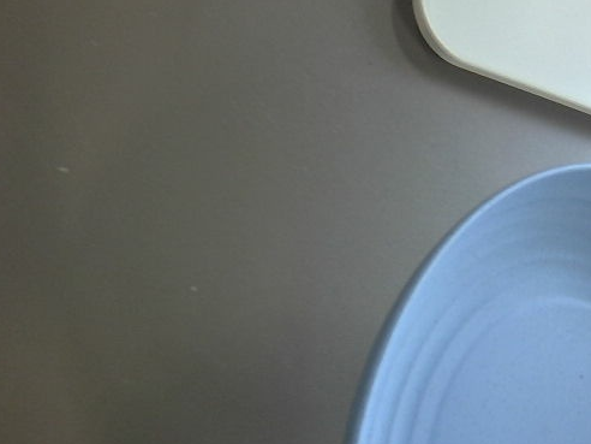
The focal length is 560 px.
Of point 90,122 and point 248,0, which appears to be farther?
point 248,0

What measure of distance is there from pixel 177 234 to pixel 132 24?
3.65 inches

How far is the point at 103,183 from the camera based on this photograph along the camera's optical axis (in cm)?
23.2

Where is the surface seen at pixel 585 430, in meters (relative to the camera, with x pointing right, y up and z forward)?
(0.109, -0.078, 0.208)

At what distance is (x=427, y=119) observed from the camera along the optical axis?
0.998ft

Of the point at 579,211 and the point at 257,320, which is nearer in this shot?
the point at 579,211

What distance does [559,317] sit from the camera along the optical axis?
20.9cm

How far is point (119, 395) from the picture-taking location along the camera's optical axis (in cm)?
22.4

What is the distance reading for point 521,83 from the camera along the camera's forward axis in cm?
32.8

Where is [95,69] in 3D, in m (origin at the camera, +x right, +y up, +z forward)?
(-0.084, 0.064, 0.235)

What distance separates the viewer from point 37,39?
8.96 inches

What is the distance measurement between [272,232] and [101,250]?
75 millimetres

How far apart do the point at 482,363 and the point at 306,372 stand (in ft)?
0.298

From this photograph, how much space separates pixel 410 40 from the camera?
1.001 ft

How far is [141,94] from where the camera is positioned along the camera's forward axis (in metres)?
0.242

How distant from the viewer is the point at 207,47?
0.257 metres

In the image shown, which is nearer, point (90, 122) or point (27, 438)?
point (27, 438)

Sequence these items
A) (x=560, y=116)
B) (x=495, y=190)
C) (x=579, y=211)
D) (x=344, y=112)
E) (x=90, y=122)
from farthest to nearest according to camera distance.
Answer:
(x=560, y=116) → (x=495, y=190) → (x=344, y=112) → (x=90, y=122) → (x=579, y=211)

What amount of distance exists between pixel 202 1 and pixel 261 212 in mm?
100

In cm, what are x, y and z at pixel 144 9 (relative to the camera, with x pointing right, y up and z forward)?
(-6.6, 9.3, 24.7)

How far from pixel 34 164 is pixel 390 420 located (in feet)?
0.541

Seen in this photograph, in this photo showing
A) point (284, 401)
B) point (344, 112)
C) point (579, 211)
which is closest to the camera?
point (579, 211)

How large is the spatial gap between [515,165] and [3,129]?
0.266 metres
